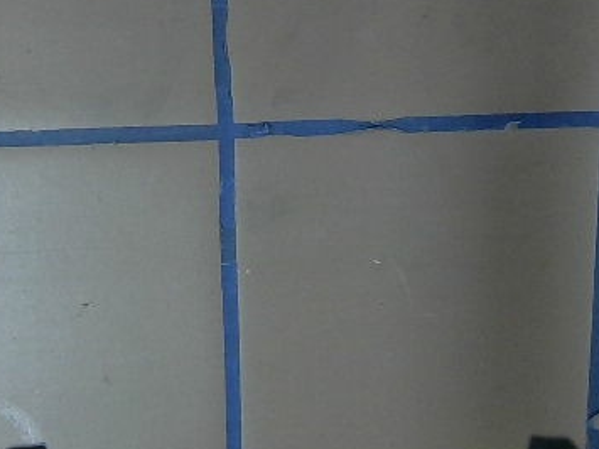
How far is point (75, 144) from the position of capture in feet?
1.561

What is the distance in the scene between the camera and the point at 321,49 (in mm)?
475

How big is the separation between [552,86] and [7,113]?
33.8 centimetres

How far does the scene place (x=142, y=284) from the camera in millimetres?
499

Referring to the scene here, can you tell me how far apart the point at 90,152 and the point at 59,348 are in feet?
0.430

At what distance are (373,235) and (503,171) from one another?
9.0 centimetres

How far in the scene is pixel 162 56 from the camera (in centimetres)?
46.8

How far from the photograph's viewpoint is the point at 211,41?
0.469 metres

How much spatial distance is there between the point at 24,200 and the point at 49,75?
0.081 meters

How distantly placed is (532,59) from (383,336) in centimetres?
19.7

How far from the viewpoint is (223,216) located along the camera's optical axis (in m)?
0.493

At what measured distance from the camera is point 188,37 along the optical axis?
0.467 meters

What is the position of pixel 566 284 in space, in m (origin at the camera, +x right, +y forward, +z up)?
(0.170, 0.521, -0.038)

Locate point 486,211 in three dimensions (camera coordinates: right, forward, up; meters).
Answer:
(0.118, 0.506, 0.008)

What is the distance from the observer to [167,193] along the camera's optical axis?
0.487m

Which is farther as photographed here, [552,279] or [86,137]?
[552,279]

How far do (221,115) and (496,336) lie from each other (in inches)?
9.00

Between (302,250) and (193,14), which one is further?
(302,250)

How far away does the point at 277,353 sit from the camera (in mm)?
516

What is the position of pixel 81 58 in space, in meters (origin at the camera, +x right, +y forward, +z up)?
(-0.133, 0.465, 0.102)

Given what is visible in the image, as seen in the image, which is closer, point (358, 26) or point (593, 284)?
point (358, 26)
